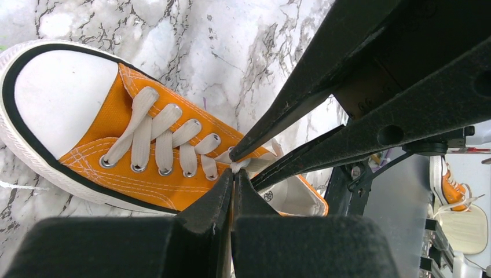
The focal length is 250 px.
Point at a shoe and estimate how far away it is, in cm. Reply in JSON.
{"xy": [125, 145], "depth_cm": 14.3}
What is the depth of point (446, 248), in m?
0.77
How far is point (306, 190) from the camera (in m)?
0.24
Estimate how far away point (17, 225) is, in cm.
14.5
